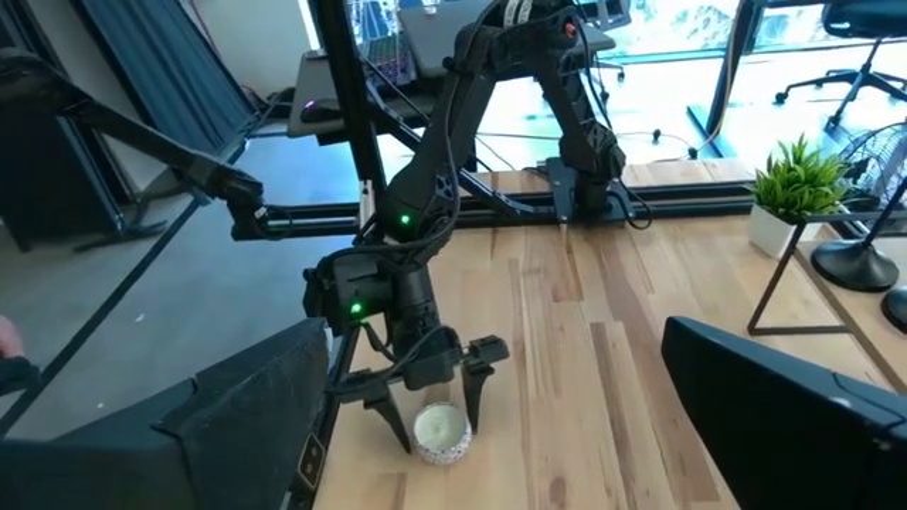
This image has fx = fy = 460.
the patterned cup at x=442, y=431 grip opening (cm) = 6.2
